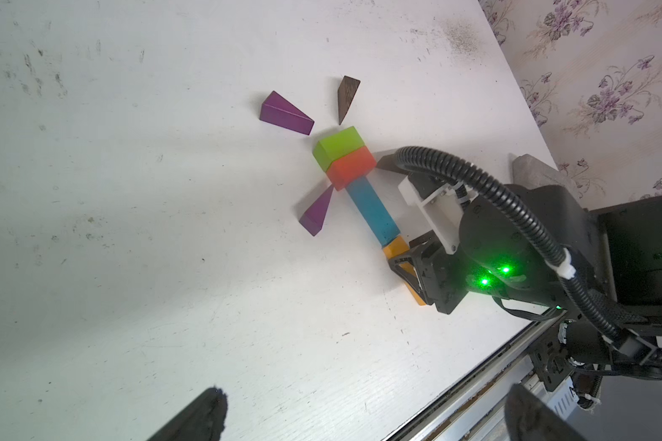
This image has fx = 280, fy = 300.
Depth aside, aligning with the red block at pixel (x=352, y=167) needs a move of 1.7cm to the left and 0.1cm up.
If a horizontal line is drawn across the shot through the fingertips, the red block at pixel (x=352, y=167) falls above it.
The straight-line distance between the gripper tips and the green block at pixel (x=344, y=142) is 32.4cm.
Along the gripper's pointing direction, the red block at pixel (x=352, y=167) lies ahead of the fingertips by 30.4cm.
